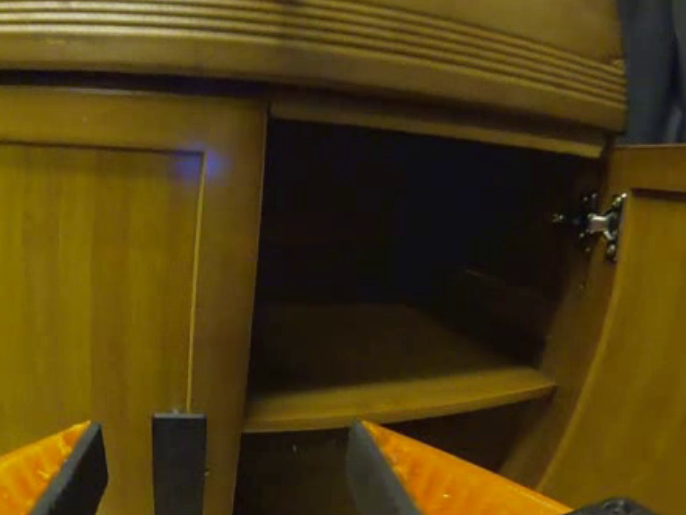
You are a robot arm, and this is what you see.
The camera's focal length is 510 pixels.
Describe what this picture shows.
A gripper with orange fingers is in front of a brown wooden cabinet whose right door is open, showing a dark interior with a shelf.
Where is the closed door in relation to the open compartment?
The closed door is to the left of the open compartment.
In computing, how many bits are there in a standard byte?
Eight
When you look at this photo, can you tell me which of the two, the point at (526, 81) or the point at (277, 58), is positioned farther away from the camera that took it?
The farther one is the point at (526, 81).
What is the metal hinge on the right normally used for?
Letting a door swing open and shut
